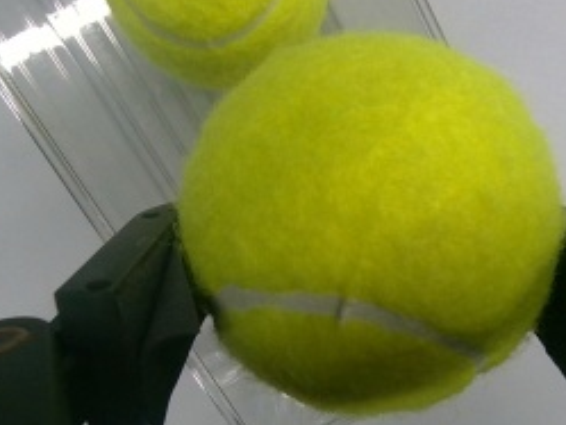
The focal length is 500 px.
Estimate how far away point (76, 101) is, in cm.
18.2
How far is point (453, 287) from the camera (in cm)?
6.3
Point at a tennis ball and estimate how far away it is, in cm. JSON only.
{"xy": [373, 219], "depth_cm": 5.9}
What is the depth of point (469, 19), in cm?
19.6
